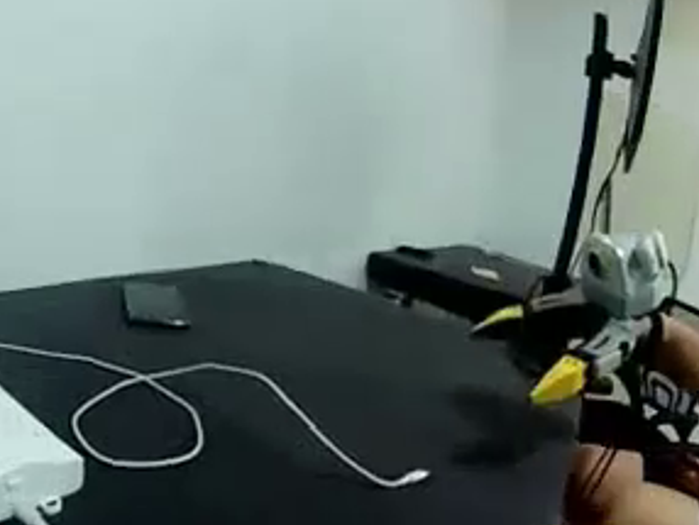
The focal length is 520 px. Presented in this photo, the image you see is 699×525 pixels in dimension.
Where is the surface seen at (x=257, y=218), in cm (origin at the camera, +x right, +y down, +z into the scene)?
(-18.5, -9.0, 104.5)

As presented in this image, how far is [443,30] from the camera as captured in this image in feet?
5.364

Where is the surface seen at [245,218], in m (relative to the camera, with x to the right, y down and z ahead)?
(-0.204, -0.088, 1.015)

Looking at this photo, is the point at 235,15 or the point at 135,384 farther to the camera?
the point at 235,15

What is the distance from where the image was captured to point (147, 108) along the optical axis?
0.740 meters

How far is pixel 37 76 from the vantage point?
1.845 ft

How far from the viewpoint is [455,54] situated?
1.765 metres

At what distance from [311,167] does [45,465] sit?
97.7cm

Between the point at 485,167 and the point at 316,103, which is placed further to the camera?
the point at 485,167

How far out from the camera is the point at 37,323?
1.684 feet

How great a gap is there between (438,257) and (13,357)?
1.501m

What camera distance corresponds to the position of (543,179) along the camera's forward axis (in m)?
2.377

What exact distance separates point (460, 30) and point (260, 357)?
1619 millimetres

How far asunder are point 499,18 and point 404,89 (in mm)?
1063

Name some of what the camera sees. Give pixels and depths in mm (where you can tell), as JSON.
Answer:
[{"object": "loose plug", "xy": [411, 479], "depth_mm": 392}, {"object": "dark phone", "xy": [155, 304], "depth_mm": 671}, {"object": "thin white charging cable", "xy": [199, 433]}, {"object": "stand", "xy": [585, 164], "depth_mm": 1053}]

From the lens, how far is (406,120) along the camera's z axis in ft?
4.989

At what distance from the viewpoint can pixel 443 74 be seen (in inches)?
66.74

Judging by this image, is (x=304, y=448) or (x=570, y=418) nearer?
(x=304, y=448)
